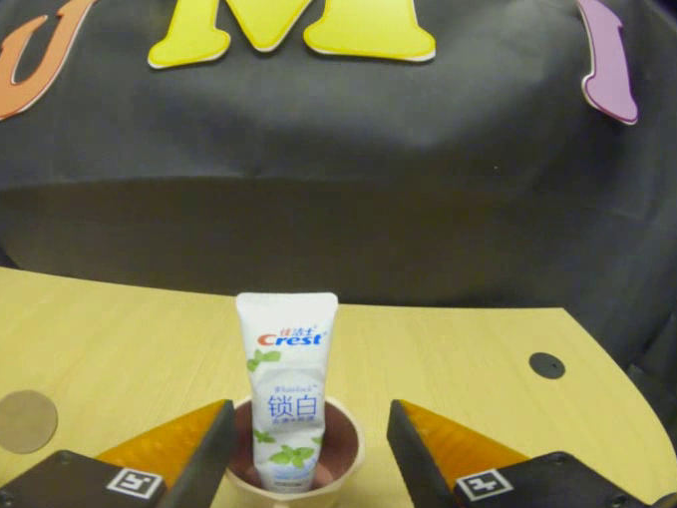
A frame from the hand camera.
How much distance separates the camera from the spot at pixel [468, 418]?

244 mm

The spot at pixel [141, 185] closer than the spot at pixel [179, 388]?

nope

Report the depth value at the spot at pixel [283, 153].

383 mm

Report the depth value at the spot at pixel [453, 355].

339 mm

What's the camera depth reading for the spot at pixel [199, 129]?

369 mm

